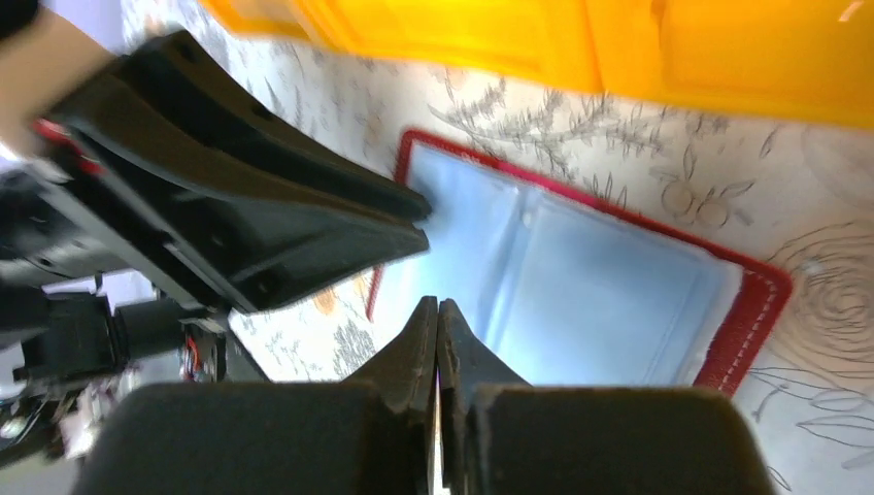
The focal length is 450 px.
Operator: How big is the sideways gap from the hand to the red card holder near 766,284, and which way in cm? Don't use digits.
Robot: Right by nine centimetres.
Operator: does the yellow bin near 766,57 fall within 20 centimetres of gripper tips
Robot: Yes.
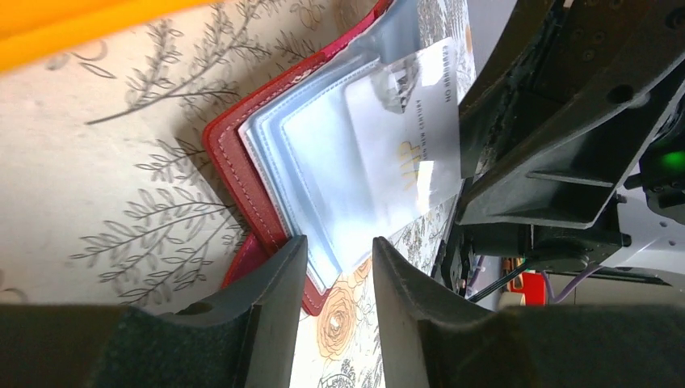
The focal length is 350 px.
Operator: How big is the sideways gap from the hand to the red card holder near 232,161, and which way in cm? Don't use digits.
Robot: Left by three centimetres.
